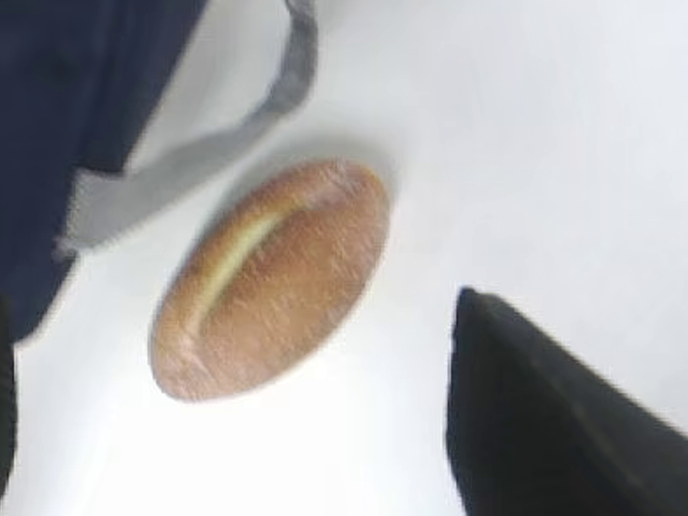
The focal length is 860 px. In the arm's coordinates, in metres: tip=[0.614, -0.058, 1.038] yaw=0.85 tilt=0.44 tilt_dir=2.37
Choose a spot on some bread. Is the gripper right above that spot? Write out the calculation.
Bread: pixel (276, 264)
Spot straight below the gripper: (206, 257)
Error right in the picture ≈ 0.024 m
Error up in the picture ≈ -0.002 m
Picture right, in the arm's axes = (cos(yaw), sin(yaw)) = (cos(0.85), sin(0.85)) = (0.660, 0.751)
Picture up, in the arm's axes = (-sin(yaw), cos(yaw)) = (-0.751, 0.660)
Move = error right × picture right + error up × picture up = 0.024 × (0.660, 0.751) + (-0.002) × (-0.751, 0.660) = (0.017, 0.017) m
New position = tip + move = (0.614, -0.058) + (0.017, 0.017) = (0.631, -0.041) m
Length of the move = √(0.017² + 0.017²) = 0.024 m
Lined up (within 0.02 m)? 0.024 ≥ 0.02, so no
